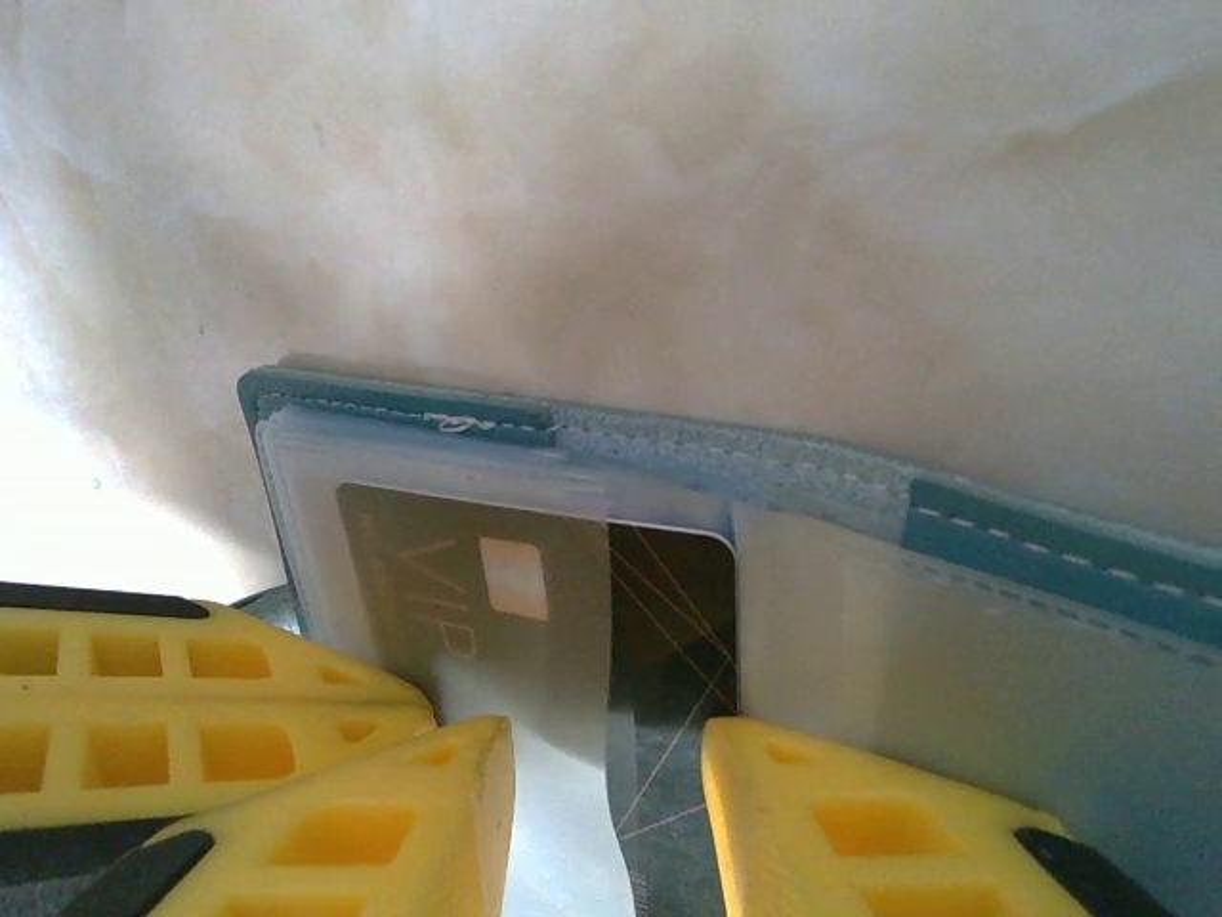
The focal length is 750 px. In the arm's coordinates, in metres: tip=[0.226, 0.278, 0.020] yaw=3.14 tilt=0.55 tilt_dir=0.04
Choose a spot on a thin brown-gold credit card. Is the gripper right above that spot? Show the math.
Thin brown-gold credit card: pixel (478, 574)
Going straight down, the gripper lands at: (631, 730)
Gap right in the picture ≈ -0.023 m
Gap up in the picture ≈ 0.016 m
Picture right, in the arm's axes = (cos(yaw), sin(yaw)) = (cos(3.14), sin(3.14)) = (-1.000, 0.002)
Picture up, in the arm's axes = (-sin(yaw), cos(yaw)) = (-0.002, -1.000)
Move = gap right × picture right + gap up × picture up = -0.023 × (-1.000, 0.002) + 0.016 × (-0.002, -1.000) = (0.023, -0.016) m
New position = tip + move = (0.226, 0.278) + (0.023, -0.016) = (0.249, 0.262) m
Distance to move = √(0.023² + (-0.016)²) = 0.028 m
Lined up (within 0.02 m)? 0.028 ≥ 0.02, so no
